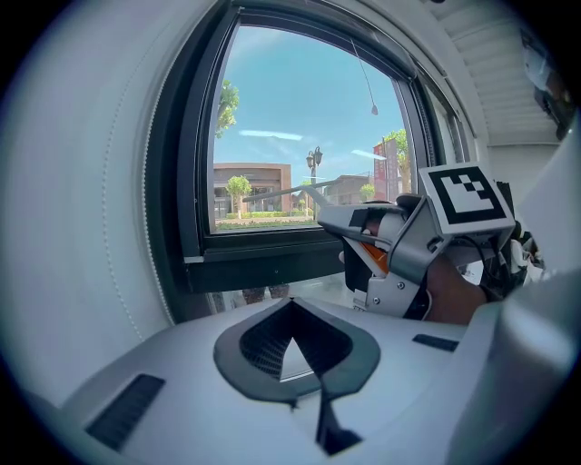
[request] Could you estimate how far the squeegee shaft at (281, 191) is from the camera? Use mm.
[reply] Around 339 millimeters
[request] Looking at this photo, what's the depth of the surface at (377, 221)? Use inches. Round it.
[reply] Around 5 inches
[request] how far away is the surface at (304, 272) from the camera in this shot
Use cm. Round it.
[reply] Around 28 centimeters
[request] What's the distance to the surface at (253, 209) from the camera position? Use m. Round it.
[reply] Around 0.32 meters
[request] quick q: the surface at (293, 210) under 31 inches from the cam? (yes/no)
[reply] Yes
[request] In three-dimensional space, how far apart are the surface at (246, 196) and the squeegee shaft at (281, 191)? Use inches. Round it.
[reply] Around 4 inches
